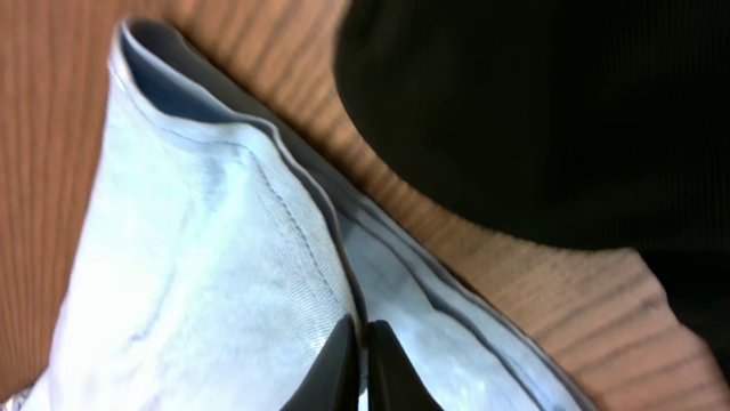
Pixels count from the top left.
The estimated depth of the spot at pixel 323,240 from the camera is 13.1 cm.
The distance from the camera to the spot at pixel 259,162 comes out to 13.1 cm.
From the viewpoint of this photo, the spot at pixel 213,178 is 14.4 cm away.
